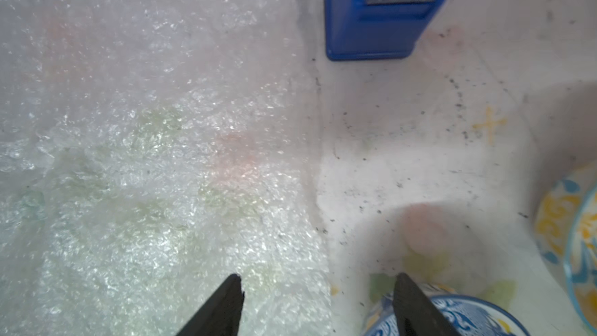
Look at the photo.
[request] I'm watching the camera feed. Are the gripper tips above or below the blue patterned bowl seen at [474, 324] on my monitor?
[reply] The gripper tips appear above the blue patterned bowl seen at [474, 324] in the picture.
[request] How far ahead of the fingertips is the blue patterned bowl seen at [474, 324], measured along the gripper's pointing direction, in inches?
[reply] 0.8 inches in the pointing direction.
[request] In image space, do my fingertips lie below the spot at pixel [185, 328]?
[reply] No.
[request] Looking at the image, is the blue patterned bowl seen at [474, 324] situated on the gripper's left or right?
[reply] Right, as far as I can tell.
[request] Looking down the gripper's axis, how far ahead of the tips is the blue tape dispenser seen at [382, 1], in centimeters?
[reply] That'd be 5.0 centimeters.
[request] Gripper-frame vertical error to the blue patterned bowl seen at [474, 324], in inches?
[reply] Go 2.5 inches down.
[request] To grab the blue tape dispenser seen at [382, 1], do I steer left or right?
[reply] Right!
